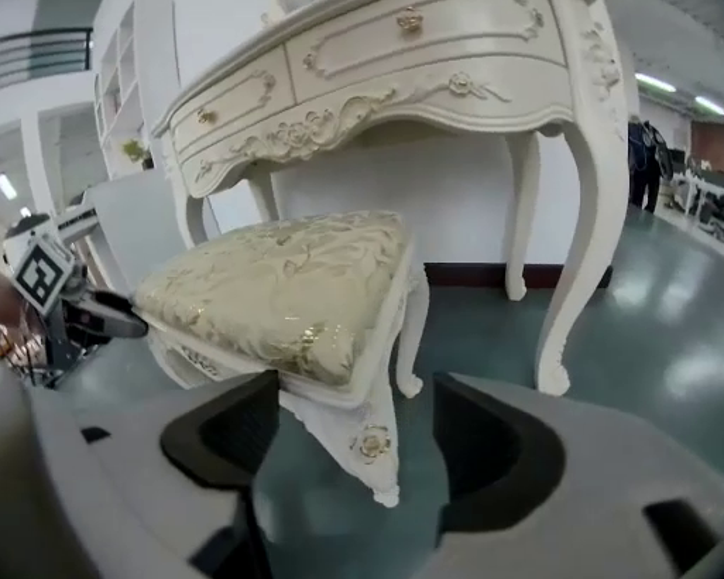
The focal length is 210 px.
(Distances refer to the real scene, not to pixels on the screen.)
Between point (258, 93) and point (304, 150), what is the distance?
0.145 m

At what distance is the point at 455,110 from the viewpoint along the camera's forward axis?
198 millimetres

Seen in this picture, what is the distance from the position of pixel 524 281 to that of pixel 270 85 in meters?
0.935

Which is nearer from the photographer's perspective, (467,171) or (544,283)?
(467,171)

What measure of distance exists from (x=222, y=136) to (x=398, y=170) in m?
0.519

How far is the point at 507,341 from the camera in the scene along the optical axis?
580mm

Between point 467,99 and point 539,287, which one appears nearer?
point 467,99

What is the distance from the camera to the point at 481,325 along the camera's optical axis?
0.643 meters

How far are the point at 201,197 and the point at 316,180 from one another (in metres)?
0.443

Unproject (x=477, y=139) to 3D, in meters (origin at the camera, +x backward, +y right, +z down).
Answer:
(-0.496, 0.346, -0.431)

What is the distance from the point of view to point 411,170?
61.7cm

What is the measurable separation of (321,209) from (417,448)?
83.3 centimetres

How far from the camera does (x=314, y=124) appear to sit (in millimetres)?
267

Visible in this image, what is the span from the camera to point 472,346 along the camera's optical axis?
1.965 ft

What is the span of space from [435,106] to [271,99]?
0.270 metres

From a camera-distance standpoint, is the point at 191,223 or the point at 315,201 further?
the point at 315,201

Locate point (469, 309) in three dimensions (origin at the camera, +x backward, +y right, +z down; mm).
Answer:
(-701, 371, 74)

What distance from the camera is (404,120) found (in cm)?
47.2

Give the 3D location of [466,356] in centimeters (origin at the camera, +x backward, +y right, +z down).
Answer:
(-58.2, 30.3, 19.7)

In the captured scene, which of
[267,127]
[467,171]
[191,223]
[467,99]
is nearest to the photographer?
[467,99]

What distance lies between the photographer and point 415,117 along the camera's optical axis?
0.228 m

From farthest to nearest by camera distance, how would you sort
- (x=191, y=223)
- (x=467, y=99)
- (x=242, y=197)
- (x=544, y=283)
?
(x=242, y=197) → (x=544, y=283) → (x=191, y=223) → (x=467, y=99)

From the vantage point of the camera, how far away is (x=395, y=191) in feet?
2.213
